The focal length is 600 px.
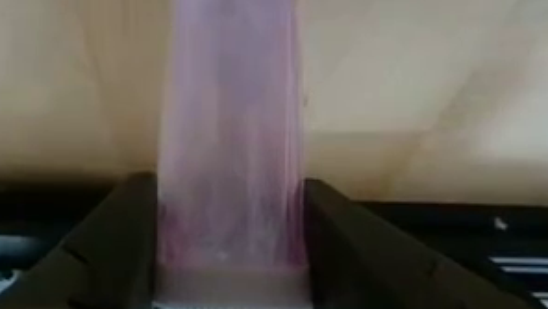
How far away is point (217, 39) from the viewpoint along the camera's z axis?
94mm

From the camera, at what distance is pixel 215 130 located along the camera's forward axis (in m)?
0.09

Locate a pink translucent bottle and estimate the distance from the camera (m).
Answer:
(228,111), 0.091 m

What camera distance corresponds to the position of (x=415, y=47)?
135 mm

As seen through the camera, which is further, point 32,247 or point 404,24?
point 32,247

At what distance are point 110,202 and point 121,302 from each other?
3.1 centimetres

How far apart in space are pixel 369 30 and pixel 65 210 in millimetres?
132

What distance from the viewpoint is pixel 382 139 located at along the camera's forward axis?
17.9 centimetres

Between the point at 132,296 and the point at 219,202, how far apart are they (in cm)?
2.7

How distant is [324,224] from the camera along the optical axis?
8.6 centimetres

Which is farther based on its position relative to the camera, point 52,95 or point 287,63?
point 52,95

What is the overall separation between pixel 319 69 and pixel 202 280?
0.07 m

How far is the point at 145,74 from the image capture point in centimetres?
13.7

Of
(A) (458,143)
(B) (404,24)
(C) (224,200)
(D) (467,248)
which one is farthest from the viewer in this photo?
(D) (467,248)

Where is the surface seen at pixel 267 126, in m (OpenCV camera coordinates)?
(-0.001, -0.004, 0.092)

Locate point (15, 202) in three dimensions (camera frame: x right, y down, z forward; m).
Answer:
(-0.091, 0.018, 0.203)

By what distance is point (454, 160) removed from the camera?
195 mm

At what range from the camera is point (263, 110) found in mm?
93
